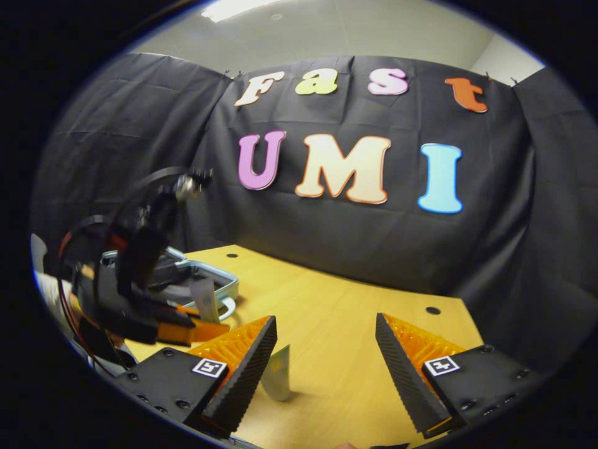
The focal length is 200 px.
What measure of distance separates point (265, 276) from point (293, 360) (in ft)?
1.42

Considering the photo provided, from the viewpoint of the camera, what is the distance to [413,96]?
23.09 inches

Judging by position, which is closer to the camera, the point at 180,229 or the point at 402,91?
the point at 402,91

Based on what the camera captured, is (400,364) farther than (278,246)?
No

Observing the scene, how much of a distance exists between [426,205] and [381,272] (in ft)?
1.15

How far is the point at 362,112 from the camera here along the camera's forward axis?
696mm

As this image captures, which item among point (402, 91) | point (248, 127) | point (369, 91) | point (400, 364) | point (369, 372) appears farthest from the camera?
point (248, 127)

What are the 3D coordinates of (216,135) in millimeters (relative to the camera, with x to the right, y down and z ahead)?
(-529, -614, 1037)

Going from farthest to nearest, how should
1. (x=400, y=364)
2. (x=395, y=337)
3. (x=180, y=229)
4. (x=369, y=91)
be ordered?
1. (x=180, y=229)
2. (x=369, y=91)
3. (x=395, y=337)
4. (x=400, y=364)

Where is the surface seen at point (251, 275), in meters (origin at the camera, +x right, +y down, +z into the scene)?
(-0.185, 0.218, 0.725)

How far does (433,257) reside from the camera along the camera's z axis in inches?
24.42

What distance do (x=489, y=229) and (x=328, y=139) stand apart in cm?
79.6

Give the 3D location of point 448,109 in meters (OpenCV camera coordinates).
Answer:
(0.605, -0.578, 0.524)

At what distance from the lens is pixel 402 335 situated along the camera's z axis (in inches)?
3.89

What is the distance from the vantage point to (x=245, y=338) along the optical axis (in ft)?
0.36

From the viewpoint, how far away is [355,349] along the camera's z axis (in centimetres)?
35.8

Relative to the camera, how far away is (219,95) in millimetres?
1059

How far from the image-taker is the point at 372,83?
2.177 feet

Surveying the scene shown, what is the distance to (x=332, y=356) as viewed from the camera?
34.0 centimetres

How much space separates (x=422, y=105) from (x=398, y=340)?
0.94 metres

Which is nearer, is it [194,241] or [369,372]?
[369,372]

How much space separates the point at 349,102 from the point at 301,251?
0.80 m

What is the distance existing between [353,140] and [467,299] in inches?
35.95
